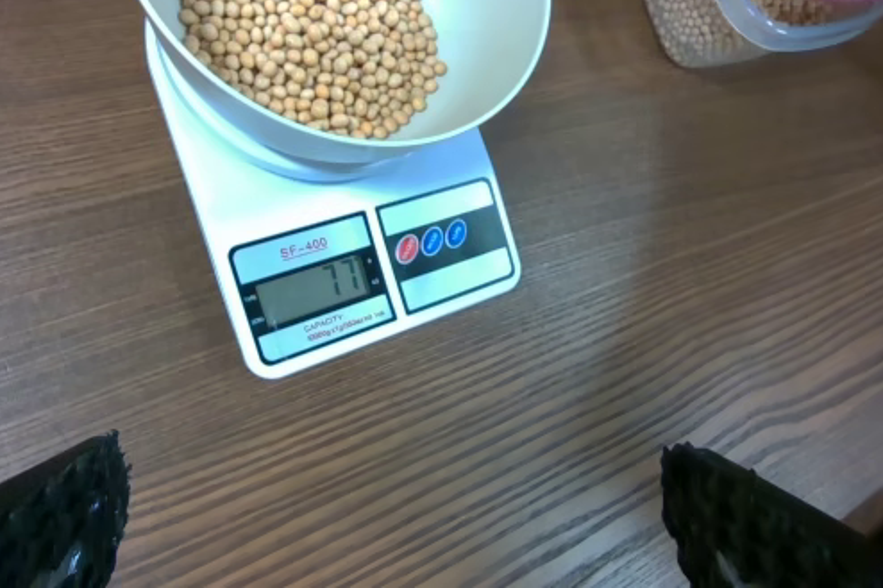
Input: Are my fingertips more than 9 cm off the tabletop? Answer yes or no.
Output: Yes
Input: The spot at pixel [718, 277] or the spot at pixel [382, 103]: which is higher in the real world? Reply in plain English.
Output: It's the spot at pixel [382, 103].
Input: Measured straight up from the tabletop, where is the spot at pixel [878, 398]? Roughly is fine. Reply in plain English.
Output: It's 0 cm up.
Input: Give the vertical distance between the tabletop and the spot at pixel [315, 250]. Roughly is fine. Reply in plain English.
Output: It's 2 cm up.
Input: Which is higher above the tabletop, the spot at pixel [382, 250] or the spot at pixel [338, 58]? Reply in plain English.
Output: It's the spot at pixel [338, 58].
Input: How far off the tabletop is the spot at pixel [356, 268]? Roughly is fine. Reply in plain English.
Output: It's 2 cm up.
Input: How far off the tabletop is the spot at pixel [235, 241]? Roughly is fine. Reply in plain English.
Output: Its height is 2 cm.
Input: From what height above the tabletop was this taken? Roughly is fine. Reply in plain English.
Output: The camera is at 28 cm.
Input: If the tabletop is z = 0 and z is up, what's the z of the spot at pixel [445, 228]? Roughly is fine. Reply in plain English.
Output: It's 2 cm up.
